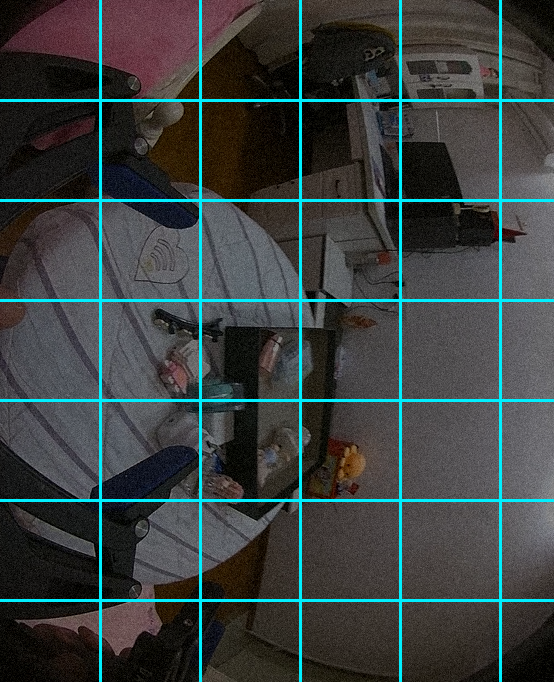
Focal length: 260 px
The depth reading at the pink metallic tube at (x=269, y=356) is 13 inches.
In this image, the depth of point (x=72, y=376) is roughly 7 inches.
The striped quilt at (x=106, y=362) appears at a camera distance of 8 inches.
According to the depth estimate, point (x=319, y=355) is 20 inches from the camera.
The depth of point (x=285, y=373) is 15 inches.
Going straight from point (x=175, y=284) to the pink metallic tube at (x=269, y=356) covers 6 inches.
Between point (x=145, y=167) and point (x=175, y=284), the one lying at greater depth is point (x=175, y=284).
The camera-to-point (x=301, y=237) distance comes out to 52 inches.
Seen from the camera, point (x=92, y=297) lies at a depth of 7 inches.
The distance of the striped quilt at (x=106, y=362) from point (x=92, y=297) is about 2 inches.
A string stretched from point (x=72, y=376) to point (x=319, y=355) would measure 16 inches.
